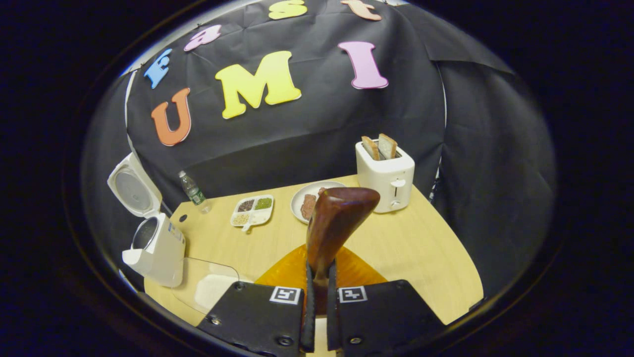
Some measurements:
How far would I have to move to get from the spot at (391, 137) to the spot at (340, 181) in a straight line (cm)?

35.8 cm.

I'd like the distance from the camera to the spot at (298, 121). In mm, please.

618 mm.

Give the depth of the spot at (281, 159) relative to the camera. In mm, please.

689 mm.

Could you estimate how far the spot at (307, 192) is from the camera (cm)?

56.4 cm.

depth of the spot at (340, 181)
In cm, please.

60.8 cm.

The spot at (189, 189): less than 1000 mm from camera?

Yes.

